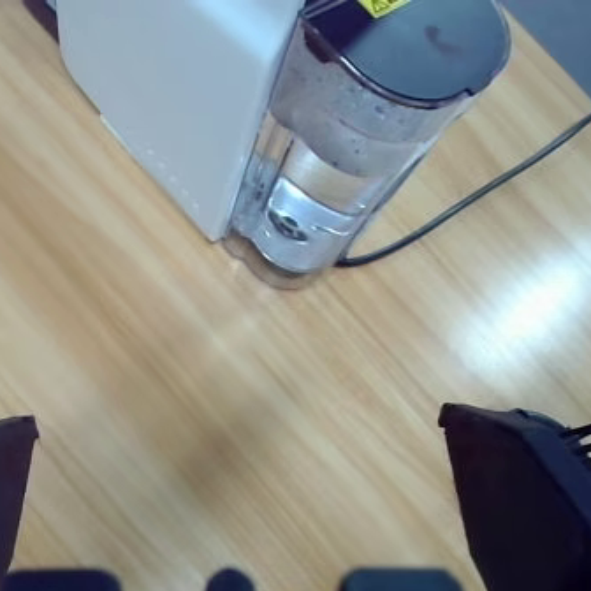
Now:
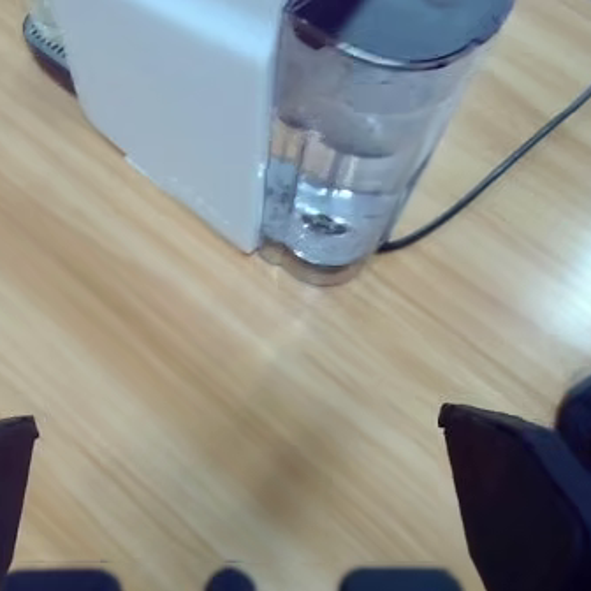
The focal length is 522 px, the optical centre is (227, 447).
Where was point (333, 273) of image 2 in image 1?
[290, 278]
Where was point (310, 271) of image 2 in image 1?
[269, 272]
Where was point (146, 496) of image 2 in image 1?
[78, 470]
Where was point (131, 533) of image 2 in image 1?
[57, 506]
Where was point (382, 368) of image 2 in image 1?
[323, 377]
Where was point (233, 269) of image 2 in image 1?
[194, 254]
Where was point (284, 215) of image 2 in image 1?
[254, 212]
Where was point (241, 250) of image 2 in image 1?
[206, 237]
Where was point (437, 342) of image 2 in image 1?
[375, 360]
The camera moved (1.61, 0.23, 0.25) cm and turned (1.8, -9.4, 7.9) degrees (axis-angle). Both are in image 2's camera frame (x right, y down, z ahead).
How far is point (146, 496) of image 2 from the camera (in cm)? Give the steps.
In image 1: (78, 470)
Lens distortion: small
With the camera's turn undone = (78, 470) rotated by (-1.8, 9.4, -7.9) degrees = (172, 499)
Shift in x = 172 − 146 = 26 px
Pixels from centre = 172 − 227 = -55 px
Depth = (focal length × move right − pixels from centre × move ahead) ÷ shift = (522 × 1.61 − (-55) × 0.25) ÷ 26 = (840.42 − (-13.75)) ÷ 26 = 854.17 ÷ 26 = 32.9 cm
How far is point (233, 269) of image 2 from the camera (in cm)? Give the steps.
In image 1: (194, 254)
Lens distortion: small
With the camera's turn undone = (194, 254) rotated by (-1.8, 9.4, -7.9) degrees = (255, 273)
Shift in x = 255 − 233 = 22 px
Pixels from centre = 255 − 227 = 28 px
Depth = (focal length × move right − pixels from centre × move ahead) ÷ shift = (522 × 1.61 − 28 × 0.25) ÷ 22 = (840.42 − 7) ÷ 22 = 833.42 ÷ 22 = 37.9 cm
